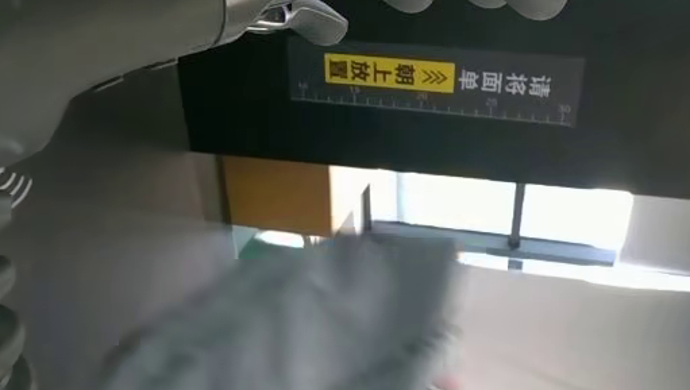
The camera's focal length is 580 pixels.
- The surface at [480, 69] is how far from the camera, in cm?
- 31.5 centimeters.
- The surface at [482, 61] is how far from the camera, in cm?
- 31.2 centimeters.
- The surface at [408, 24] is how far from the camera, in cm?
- 31.6 centimeters.
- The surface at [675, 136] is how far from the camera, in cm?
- 29.4 centimeters.
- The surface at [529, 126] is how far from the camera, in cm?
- 32.0 centimeters.
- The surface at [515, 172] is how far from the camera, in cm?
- 33.7 centimeters.
